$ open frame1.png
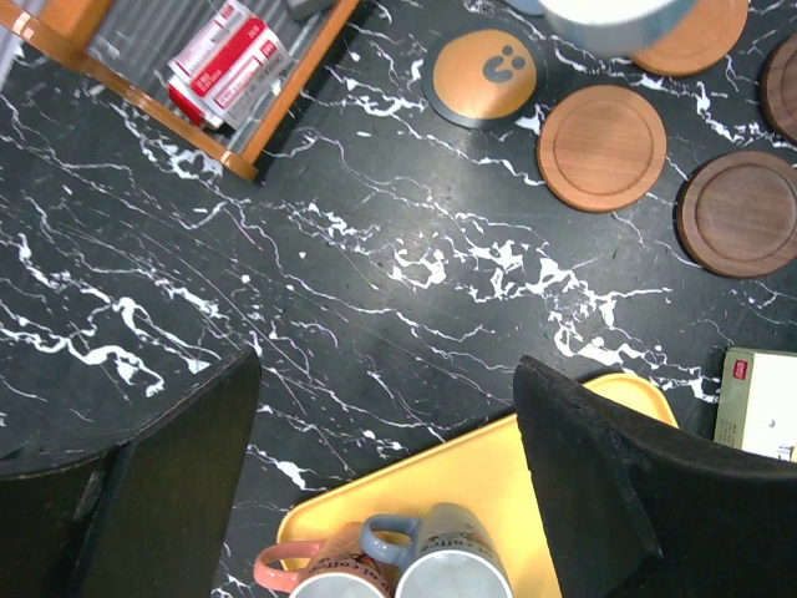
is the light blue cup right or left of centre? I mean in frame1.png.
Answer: right
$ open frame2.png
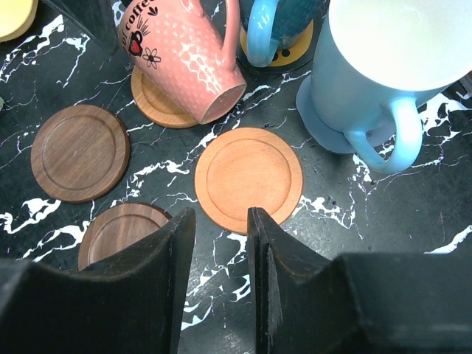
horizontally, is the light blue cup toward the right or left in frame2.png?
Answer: right
